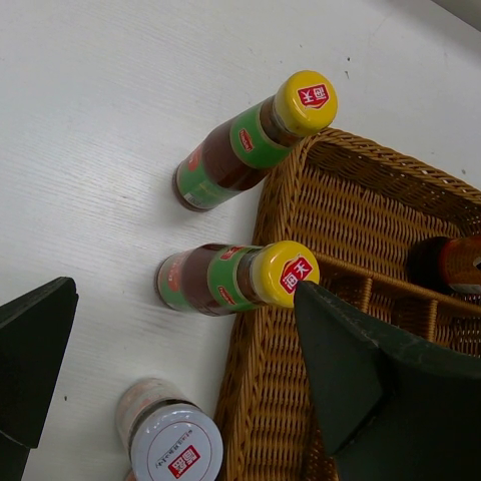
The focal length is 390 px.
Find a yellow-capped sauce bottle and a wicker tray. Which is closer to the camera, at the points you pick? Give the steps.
Yellow-capped sauce bottle: at (252, 142), depth ≈ 24.4 cm
Wicker tray: at (348, 197), depth ≈ 43.2 cm
Compare the depths: 24.4 < 43.2
Closer: yellow-capped sauce bottle
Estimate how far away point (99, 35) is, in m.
0.369
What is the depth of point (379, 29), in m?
0.486
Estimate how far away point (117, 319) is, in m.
0.347
